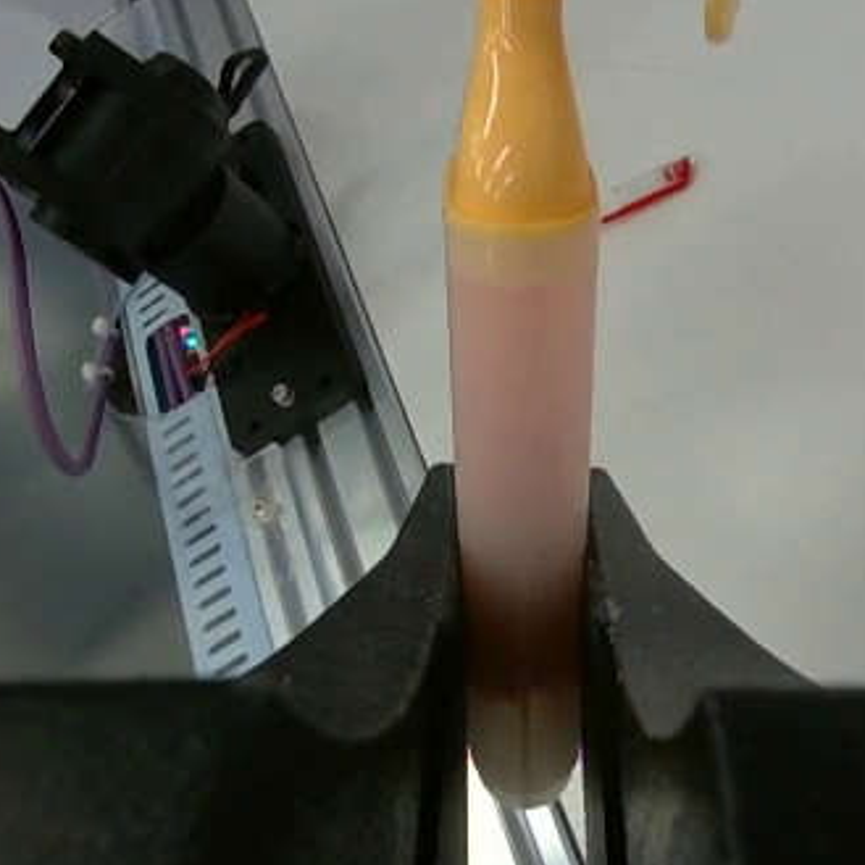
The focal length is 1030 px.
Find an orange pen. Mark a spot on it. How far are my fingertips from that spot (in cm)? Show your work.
Where the fingertips would meet: pixel (528, 496), depth ≈ 14.9 cm
Orange pen: pixel (521, 180), depth ≈ 8.5 cm
Ahead = object depth - fingertip depth = 8.5 - 14.9 = -6.4 cm
Right of the fingertips ≈ 0.0 cm
Down from the fingertips ≈ -3.5 cm
Total distance = sqrt(ahead^2 + right^2 + down^2) = sqrt((-6.4)^2 + 0.0^2 + (-3.5)^2) = 7.3 cm
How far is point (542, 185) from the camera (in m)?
0.085
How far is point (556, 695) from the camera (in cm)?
11.6
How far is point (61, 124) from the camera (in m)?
0.397
